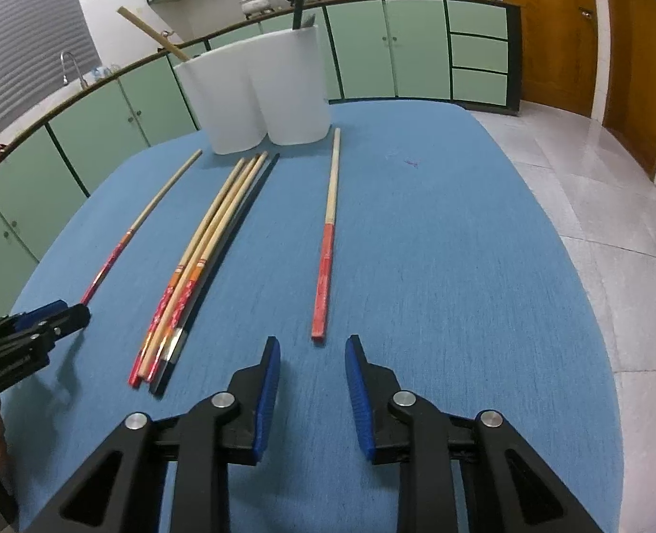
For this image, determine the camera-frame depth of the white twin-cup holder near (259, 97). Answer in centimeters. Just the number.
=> 25.0
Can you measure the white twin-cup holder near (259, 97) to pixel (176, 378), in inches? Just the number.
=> 10.1
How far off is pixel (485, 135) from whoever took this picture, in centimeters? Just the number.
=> 25.1
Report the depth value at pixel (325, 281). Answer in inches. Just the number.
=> 6.0
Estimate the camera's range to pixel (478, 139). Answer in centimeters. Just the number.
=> 24.6
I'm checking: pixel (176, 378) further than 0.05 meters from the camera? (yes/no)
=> Yes.
